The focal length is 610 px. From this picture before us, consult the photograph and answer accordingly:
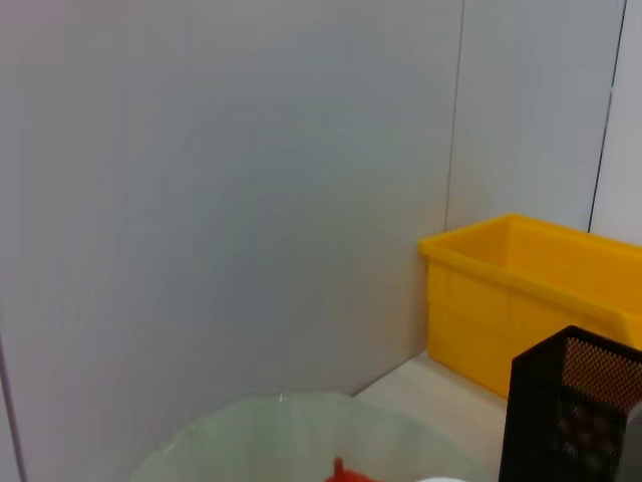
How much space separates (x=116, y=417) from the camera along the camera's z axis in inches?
14.16

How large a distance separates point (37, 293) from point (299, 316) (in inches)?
7.82

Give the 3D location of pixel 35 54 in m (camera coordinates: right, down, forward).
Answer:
(-0.126, -0.085, 0.279)

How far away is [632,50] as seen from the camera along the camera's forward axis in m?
0.80

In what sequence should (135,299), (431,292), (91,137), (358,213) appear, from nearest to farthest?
1. (91,137)
2. (135,299)
3. (358,213)
4. (431,292)

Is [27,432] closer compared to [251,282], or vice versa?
[27,432]

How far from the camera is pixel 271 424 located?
406mm

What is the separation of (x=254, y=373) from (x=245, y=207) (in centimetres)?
12.4

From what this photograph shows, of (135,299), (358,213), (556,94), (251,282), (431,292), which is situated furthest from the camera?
(556,94)

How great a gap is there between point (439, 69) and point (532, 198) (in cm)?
27.0

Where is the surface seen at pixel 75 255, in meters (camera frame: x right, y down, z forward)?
(-0.123, 0.006, 0.317)

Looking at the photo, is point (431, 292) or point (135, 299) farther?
point (431, 292)

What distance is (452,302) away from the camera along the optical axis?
541 mm

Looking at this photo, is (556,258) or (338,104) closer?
(338,104)

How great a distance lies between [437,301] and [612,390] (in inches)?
7.07

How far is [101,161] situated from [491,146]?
1.364 ft

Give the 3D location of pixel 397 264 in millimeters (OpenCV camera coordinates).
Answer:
(74, 19, 538)

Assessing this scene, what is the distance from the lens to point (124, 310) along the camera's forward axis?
1.135 feet

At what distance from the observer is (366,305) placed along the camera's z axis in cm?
51.8

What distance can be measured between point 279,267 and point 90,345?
14.0 centimetres

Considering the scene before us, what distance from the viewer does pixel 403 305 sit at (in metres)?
0.56

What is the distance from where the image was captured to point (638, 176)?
0.84 m

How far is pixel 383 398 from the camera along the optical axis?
530mm
